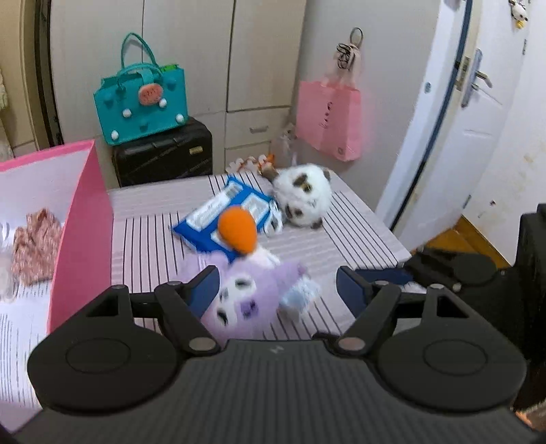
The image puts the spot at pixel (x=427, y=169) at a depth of 0.784 meters.
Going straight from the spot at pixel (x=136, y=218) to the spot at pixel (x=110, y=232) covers 0.043 meters.
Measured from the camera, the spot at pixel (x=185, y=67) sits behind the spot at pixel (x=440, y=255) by 0.603 meters.
